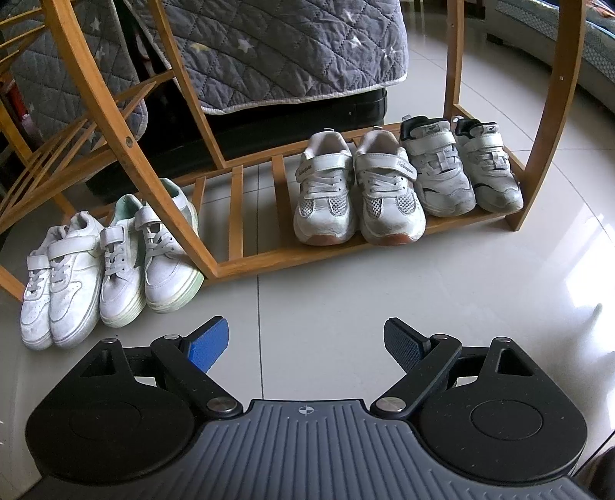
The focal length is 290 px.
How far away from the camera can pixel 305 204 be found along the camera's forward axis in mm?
319

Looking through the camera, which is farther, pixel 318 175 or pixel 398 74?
pixel 398 74

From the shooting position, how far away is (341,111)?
469 millimetres

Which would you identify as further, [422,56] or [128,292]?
[422,56]

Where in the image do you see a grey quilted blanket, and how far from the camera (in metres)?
(284, 49), 0.354 metres

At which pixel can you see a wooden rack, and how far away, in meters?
[318,251], 0.322 meters

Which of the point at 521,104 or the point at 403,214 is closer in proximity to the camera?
the point at 403,214

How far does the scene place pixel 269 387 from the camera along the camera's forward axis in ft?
0.952

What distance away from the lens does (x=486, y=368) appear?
6.8 centimetres

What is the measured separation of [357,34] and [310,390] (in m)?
0.480

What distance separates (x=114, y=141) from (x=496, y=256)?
1.441ft

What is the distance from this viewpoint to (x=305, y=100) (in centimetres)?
41.7

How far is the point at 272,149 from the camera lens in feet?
1.530

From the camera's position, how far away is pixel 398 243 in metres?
0.284

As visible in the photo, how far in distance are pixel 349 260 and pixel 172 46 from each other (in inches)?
14.92

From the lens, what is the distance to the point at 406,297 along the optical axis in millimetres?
325

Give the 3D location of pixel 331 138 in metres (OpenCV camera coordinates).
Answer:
(0.032, -0.144, 0.349)

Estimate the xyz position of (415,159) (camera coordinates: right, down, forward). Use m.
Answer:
(0.133, -0.113, 0.326)

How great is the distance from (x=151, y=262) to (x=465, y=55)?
4.018ft
